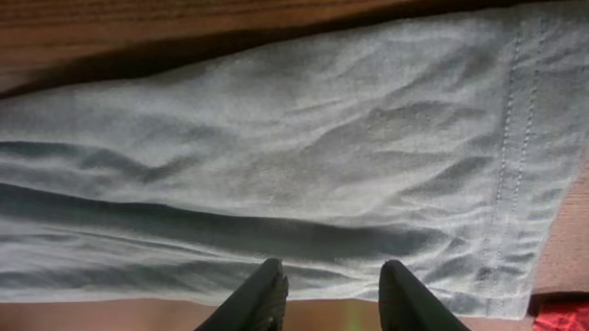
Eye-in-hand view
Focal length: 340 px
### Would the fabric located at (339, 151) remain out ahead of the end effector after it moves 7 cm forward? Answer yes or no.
no

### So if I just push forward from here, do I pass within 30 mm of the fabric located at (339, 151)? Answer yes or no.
yes

